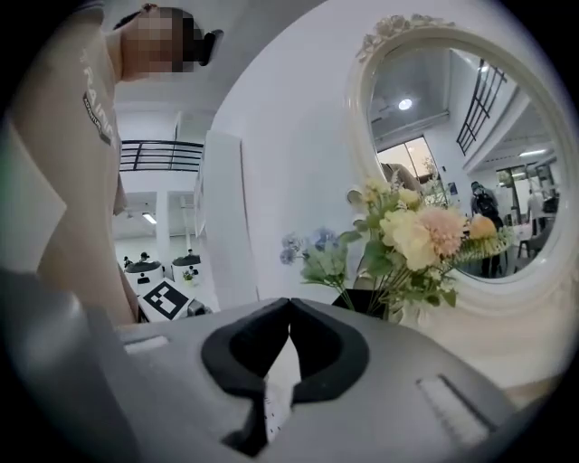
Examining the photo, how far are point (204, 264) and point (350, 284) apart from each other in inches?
56.40

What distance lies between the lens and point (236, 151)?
2.950 feet

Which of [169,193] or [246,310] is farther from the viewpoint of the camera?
[169,193]

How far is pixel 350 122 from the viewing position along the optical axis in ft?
0.90

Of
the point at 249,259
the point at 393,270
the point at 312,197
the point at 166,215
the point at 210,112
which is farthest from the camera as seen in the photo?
the point at 210,112

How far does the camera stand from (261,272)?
2.480 feet

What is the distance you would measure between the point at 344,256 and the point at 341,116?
1.289 ft

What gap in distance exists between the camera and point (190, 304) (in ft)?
0.53

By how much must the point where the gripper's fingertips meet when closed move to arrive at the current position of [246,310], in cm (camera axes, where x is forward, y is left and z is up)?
(-2.3, 2.3, -0.2)

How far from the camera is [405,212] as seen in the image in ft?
0.49

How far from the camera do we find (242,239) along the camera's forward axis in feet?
2.75

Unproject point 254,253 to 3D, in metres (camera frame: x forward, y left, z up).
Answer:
(0.809, 0.218, -0.142)

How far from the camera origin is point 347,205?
0.34m

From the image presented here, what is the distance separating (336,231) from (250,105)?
1154 millimetres

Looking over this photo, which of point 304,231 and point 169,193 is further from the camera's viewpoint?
point 169,193

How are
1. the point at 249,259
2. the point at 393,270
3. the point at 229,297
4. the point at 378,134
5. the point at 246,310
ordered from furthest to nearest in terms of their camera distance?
1. the point at 249,259
2. the point at 229,297
3. the point at 378,134
4. the point at 393,270
5. the point at 246,310

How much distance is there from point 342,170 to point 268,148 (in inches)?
18.15

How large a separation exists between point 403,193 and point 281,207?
452 mm

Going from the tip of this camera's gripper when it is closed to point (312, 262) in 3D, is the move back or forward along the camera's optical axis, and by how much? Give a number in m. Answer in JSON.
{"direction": "forward", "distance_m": 0.176}

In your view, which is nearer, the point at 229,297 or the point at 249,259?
the point at 229,297

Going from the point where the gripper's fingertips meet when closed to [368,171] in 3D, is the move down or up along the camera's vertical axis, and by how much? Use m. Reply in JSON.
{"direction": "up", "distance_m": 0.170}

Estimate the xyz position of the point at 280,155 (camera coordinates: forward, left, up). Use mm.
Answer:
(551, 42, 329)

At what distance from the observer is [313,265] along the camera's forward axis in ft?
0.92

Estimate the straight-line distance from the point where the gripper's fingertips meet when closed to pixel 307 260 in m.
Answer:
0.21

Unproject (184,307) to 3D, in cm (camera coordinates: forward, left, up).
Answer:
(15.0, 15.2, -11.1)

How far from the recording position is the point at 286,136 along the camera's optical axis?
0.52 meters

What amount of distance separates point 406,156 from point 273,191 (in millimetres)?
506
